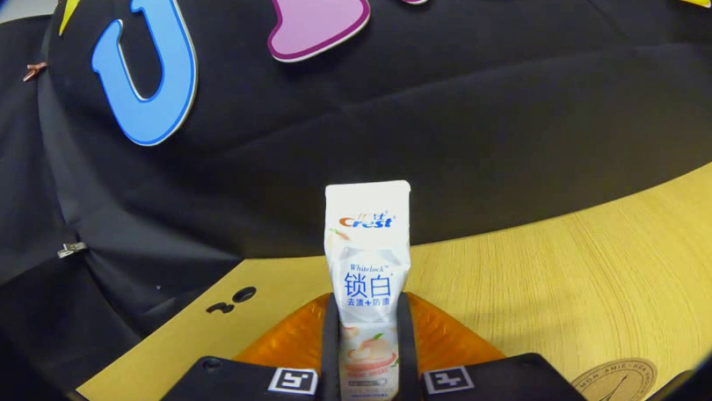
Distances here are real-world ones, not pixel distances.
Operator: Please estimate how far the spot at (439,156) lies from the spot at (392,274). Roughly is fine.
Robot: 231 mm
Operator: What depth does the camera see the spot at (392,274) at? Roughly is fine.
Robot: 133 mm
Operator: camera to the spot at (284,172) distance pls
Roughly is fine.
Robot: 398 mm
